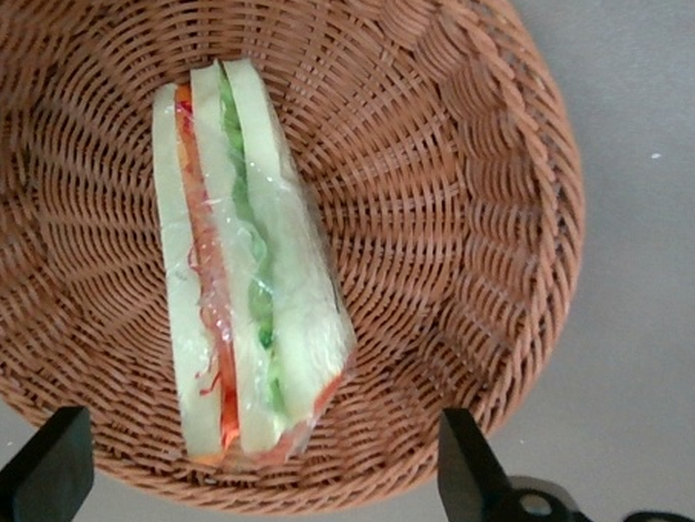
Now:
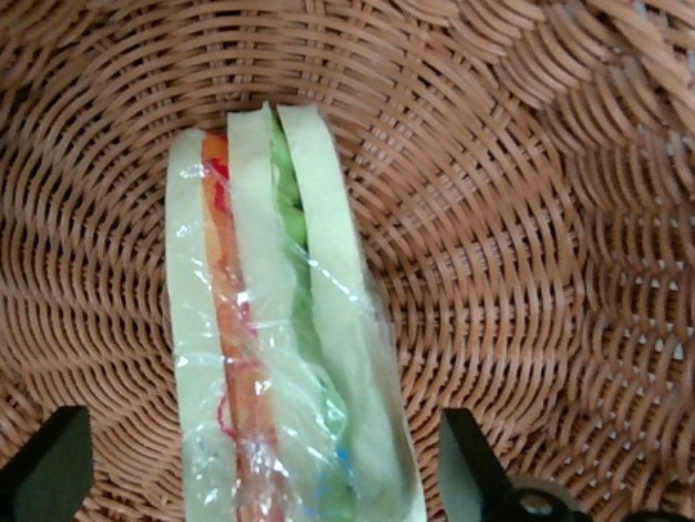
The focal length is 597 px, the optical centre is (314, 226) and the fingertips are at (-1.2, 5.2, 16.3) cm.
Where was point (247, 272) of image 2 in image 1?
[205, 170]
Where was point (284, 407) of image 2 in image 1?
[228, 249]
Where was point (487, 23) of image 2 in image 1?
out of view
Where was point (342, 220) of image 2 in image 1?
[267, 133]
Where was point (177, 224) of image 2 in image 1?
[159, 147]
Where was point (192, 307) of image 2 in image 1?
[171, 197]
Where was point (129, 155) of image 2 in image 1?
[129, 108]
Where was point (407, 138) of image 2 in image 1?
[321, 79]
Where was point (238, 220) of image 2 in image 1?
[198, 139]
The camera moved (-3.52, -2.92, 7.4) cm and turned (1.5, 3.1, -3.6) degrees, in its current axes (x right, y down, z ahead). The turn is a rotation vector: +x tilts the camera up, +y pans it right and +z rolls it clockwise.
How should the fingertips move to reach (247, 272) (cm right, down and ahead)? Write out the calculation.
Match in image 1: (205, 170)
Lens distortion: small
Corrected for the turn = (205, 170) rotated by (-1.5, -3.1, 3.6) degrees = (175, 177)
Shift in y = 177 - 272 = -95 px
Pixels from centre = 177 - 226 = -49 px
Depth = (focal length * move down - pixels from centre * move ahead) / shift = (597 * (-2.92) - (-49) * 7.4) / (-95) = (-1743.24 - (-362.6)) / (-95) = -1380.64 / (-95) = 14.5 cm
Right of the camera = (x - centre x) * depth / focal length = (247 - 314) * 14.5 / 597 = -1.6 cm
Down from the camera = (y - centre y) * depth / focal length = (272 - 226) * 14.5 / 597 = 1.1 cm
Offset = (right, down, depth) - fingertips = (-1.6, 1.1, 14.5) - (-1.2, 5.2, 16.3) = (-0.4, -4.1, -1.8) cm
Between the fingers? no
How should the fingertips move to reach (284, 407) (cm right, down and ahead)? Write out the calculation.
Match in image 1: (228, 249)
Lens distortion: small
Corrected for the turn = (228, 249) rotated by (-1.5, -3.1, 3.6) degrees = (193, 258)
Shift in y = 258 - 407 = -149 px
Pixels from centre = 258 - 226 = 32 px
Depth = (focal length * move down - pixels from centre * move ahead) / shift = (597 * (-2.92) - 32 * 7.4) / (-149) = (-1743.24 - 236.8) / (-149) = -1980.04 / (-149) = 13.3 cm
Right of the camera = (x - centre x) * depth / focal length = (284 - 314) * 13.3 / 597 = -0.7 cm
Down from the camera = (y - centre y) * depth / focal length = (407 - 226) * 13.3 / 597 = 4.0 cm
Offset = (right, down, depth) - fingertips = (-0.7, 4.0, 13.3) - (-1.2, 5.2, 16.3) = (0.5, -1.2, -3.0) cm
Between the fingers? maybe
